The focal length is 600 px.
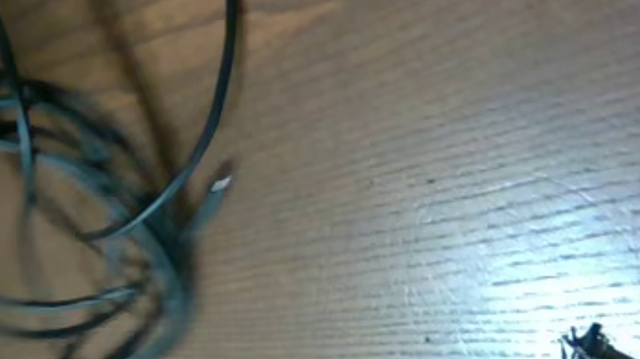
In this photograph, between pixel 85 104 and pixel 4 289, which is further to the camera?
pixel 4 289

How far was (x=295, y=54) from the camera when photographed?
0.735 ft

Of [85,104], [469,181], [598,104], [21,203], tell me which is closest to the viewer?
[598,104]

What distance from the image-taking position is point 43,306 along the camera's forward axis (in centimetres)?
35.0

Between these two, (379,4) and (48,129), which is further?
(48,129)

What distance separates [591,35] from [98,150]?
0.706 ft

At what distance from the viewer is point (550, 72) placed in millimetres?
189

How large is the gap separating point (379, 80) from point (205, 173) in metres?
0.091

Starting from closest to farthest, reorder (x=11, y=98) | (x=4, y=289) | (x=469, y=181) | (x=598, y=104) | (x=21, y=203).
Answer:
(x=598, y=104)
(x=469, y=181)
(x=11, y=98)
(x=21, y=203)
(x=4, y=289)

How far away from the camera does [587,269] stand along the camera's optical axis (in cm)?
20.1

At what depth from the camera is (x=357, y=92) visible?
0.715ft

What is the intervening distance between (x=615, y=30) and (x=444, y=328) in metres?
0.116

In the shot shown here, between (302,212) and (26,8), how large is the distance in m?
0.172

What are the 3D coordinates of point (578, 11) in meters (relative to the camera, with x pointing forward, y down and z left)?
(0.182, -0.048, -0.073)

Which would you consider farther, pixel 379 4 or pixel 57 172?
pixel 57 172

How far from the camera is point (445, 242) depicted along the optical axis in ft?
0.721

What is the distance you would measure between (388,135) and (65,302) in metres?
0.230

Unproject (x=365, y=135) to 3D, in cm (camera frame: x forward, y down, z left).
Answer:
(22.1, -1.6, -1.5)

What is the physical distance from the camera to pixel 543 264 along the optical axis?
0.680 feet

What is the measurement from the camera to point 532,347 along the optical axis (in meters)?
0.217

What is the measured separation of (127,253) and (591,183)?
0.213m

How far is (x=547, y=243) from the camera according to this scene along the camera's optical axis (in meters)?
0.205

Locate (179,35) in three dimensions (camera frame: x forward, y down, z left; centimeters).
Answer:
(24.5, -5.9, 5.9)
